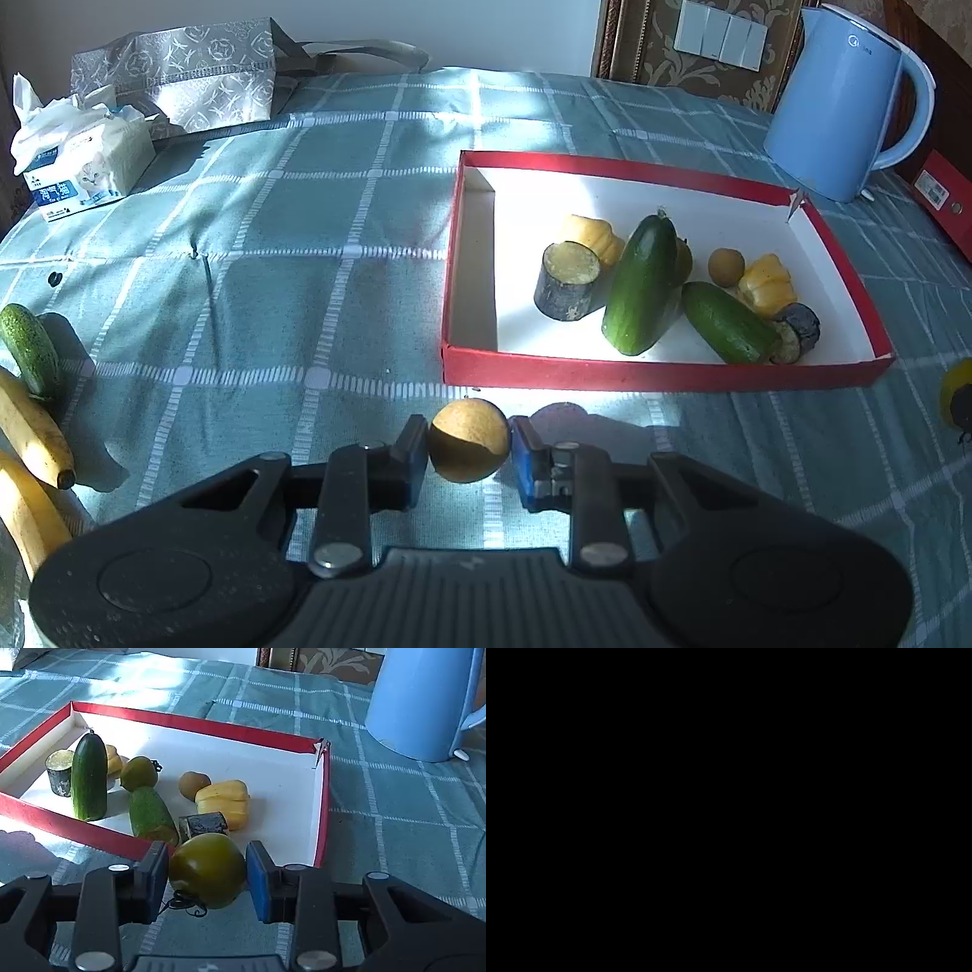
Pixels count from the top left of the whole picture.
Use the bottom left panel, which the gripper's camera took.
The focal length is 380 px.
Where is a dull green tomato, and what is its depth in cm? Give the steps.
Pixel: (207, 868)
Edge pixels: (190, 839), (225, 906)
Size in pixels = √((225 - 190)² + (906 - 839)²) = 76 px
True size ≈ 2.9 cm
Distance = focal length × true size / size in pixels = 380 × 2.9 / 76 = 14.5 cm
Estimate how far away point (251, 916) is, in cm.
26.0
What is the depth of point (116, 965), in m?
0.06
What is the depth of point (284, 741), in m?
0.41
